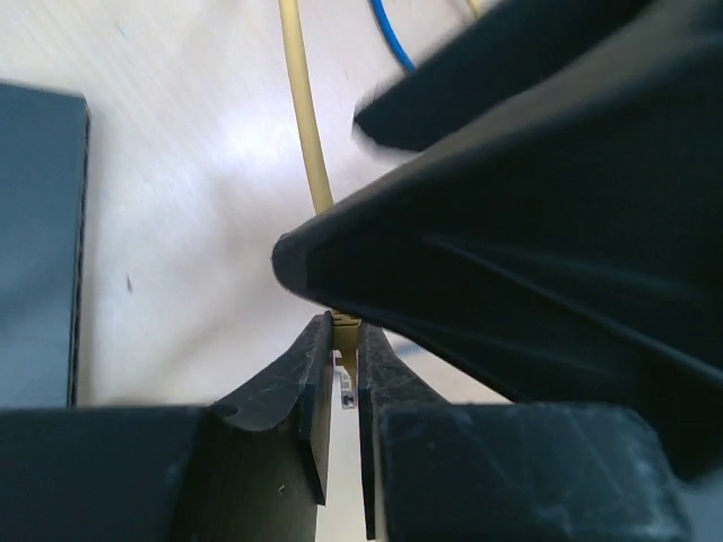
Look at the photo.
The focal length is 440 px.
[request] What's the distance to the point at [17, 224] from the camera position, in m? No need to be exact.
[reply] 0.18 m
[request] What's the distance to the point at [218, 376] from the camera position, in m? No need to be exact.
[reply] 0.23 m
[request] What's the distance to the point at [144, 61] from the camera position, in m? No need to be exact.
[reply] 0.22 m
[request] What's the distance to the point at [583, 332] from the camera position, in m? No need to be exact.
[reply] 0.06 m
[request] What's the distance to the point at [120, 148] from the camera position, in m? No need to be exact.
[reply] 0.22 m
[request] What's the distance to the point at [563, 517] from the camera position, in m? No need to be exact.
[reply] 0.03 m
